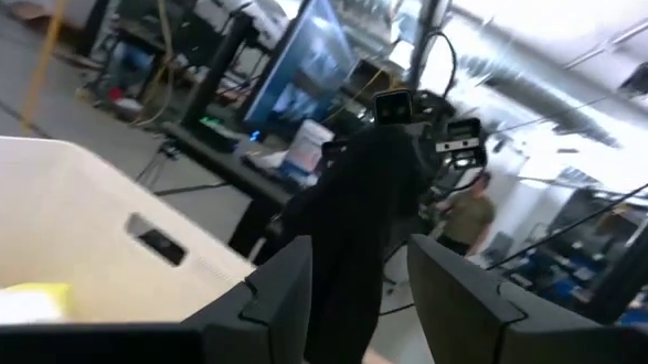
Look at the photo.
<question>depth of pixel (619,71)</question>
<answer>The depth is 3456 mm.</answer>
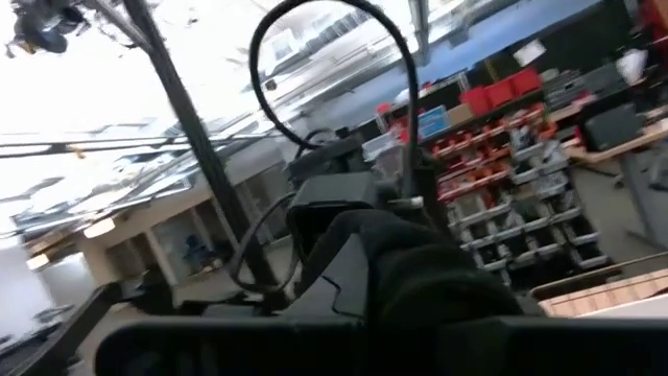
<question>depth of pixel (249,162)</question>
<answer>The depth is 5082 mm.</answer>
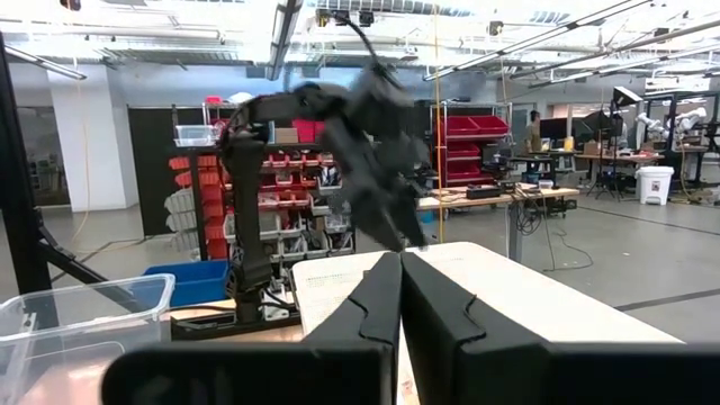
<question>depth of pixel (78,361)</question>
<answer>The depth is 534 mm.</answer>
